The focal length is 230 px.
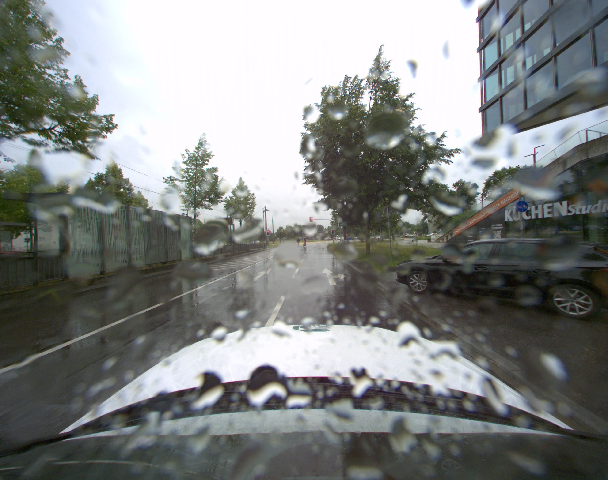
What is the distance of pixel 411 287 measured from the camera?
6234 millimetres

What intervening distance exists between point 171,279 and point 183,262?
1.25m

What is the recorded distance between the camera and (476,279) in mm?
5060

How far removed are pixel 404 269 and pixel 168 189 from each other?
15.7 meters

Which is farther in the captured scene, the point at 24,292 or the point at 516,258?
the point at 24,292

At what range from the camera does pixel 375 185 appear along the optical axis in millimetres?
14061

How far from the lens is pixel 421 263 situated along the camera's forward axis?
237 inches

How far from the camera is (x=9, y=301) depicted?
5.51 metres

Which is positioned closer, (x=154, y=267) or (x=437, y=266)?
(x=437, y=266)

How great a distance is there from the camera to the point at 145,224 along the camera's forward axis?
10585mm

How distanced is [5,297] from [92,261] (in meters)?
2.47

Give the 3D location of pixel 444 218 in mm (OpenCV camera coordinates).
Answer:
(40275, -5969, 67469)

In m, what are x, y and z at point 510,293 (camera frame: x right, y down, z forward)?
(4.06, 1.08, 4.56)

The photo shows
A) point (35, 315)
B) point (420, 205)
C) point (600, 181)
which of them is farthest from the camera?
point (600, 181)

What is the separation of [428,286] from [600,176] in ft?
101

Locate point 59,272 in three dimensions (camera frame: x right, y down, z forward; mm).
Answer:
(-7433, 1003, 6790)

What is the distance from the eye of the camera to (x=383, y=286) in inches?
276

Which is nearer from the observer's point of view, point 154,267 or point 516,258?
point 516,258

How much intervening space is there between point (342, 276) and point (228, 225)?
54.1ft

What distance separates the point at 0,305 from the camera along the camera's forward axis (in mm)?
5322

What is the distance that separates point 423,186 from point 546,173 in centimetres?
1019

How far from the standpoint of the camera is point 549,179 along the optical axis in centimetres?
1603

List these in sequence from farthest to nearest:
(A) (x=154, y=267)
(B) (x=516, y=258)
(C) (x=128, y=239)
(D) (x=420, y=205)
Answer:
(D) (x=420, y=205) > (A) (x=154, y=267) > (C) (x=128, y=239) > (B) (x=516, y=258)
